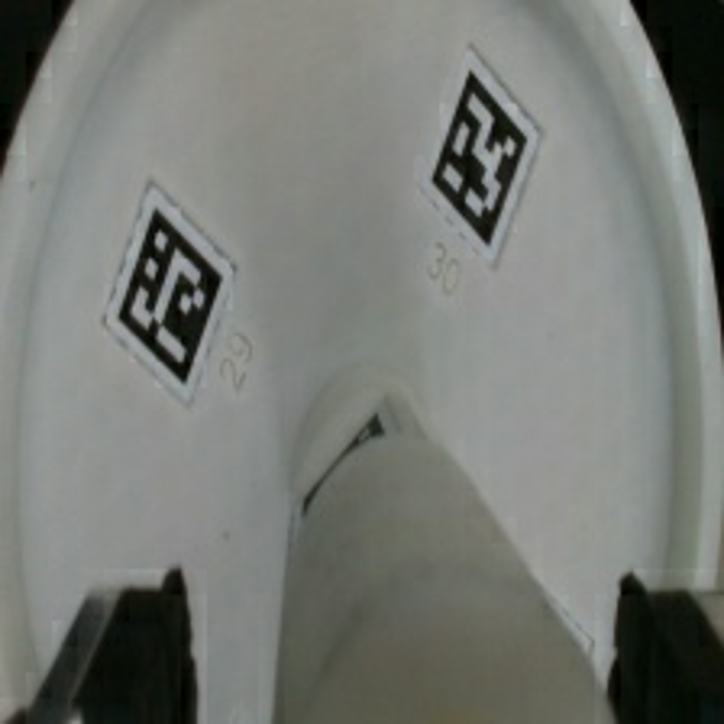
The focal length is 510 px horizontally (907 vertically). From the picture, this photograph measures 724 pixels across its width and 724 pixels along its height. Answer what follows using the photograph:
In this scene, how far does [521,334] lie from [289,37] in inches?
3.25

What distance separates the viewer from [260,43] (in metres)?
0.14

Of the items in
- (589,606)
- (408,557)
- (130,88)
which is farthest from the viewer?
(589,606)

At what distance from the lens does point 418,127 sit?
145 millimetres

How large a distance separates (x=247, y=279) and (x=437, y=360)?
0.06m

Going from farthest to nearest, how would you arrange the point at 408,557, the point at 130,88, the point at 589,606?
the point at 589,606 → the point at 130,88 → the point at 408,557

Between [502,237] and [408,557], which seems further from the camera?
[502,237]

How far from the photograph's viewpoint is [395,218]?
14.6 cm

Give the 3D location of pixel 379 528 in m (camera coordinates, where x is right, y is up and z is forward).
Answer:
(0.002, -0.013, 0.071)

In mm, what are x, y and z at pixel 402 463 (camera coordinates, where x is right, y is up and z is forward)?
(6, -10, 83)

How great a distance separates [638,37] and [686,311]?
0.05 meters

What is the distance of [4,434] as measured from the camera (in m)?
0.14

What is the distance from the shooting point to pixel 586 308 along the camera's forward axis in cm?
15.5

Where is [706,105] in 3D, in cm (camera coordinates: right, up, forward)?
(10.3, 4.3, 15.5)

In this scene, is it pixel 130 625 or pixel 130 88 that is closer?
pixel 130 625

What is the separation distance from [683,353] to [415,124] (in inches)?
3.56

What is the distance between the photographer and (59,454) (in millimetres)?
141

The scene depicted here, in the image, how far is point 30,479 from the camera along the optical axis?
0.462 ft

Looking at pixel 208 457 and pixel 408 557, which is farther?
pixel 208 457

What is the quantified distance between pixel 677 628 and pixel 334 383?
0.09 m

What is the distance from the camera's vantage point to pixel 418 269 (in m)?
0.15

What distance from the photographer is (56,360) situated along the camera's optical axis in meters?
0.14

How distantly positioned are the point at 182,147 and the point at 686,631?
0.13 metres
